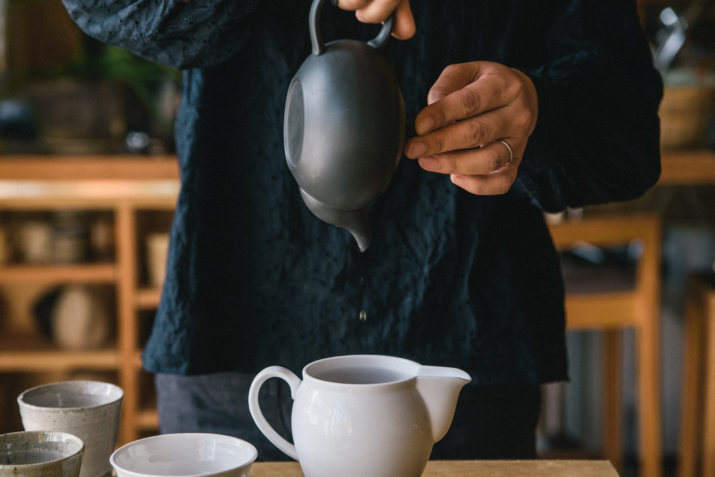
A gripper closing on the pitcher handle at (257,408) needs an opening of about 0.034 m.
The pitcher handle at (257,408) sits 0.791 m from the camera.
